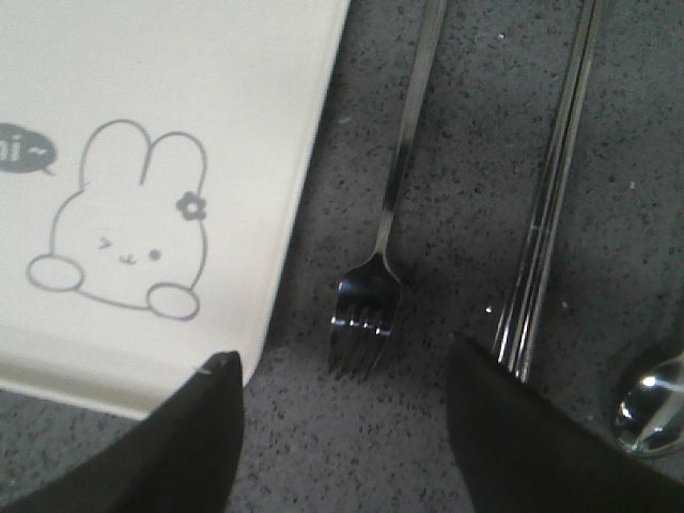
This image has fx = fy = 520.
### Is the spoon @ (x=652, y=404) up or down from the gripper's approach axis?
Down.

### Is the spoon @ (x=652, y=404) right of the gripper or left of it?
Right.

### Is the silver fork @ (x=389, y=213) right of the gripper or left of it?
Right.

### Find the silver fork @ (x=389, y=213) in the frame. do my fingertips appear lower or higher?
Lower.

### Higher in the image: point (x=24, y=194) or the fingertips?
Point (x=24, y=194).

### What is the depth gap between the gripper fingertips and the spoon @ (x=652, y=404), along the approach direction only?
8.6 cm.

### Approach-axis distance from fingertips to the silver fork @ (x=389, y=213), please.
10.8 cm.

